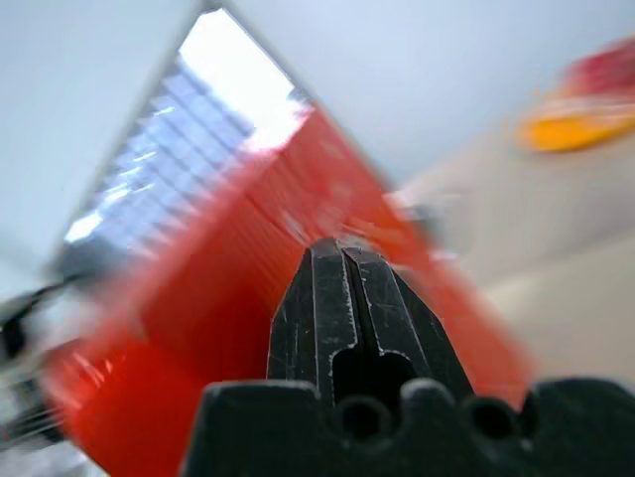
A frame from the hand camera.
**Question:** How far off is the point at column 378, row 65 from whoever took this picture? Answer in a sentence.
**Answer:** It's about 31.7 inches away.

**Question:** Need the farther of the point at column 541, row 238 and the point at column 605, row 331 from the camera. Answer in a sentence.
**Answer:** The point at column 541, row 238 lies farther out.

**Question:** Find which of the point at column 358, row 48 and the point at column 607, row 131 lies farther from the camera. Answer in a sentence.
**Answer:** The point at column 358, row 48 is further.

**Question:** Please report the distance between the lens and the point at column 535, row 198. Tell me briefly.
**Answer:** Estimated at 15.7 inches.

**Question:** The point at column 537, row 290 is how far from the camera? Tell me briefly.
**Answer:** About 12.3 inches.

